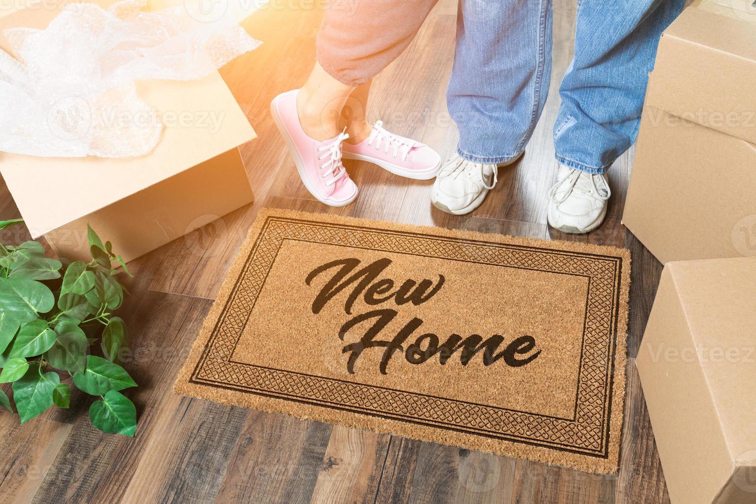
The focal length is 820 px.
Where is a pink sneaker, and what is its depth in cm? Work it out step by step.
Position in the image: (313, 156)
Edges: (276, 96), (346, 204)
Span in the image = √((346 − 276)² + (204 − 96)²) = 129 px
Actual span ≈ 25.3 cm
Depth = focal length × actual span / span in the image = 820 × 25.3 / 129 = 160.8 cm
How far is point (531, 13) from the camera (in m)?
1.37
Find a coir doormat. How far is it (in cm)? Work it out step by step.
Position in the image: (425, 335)
Edges: (213, 308), (622, 361)
Span in the image = √((622 − 213)² + (361 − 308)²) = 412 px
Actual span ≈ 71.5 cm
Depth = focal length × actual span / span in the image = 820 × 71.5 / 412 = 142.3 cm
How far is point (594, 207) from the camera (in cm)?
152.2
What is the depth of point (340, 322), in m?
1.46
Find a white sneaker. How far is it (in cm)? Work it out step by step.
Position in the image: (464, 184)
Edges: (432, 202), (522, 153)
Span in the image = √((522 − 432)² + (202 − 153)²) = 102 px
Actual span ≈ 19.9 cm
Depth = focal length × actual span / span in the image = 820 × 19.9 / 102 = 160.0 cm
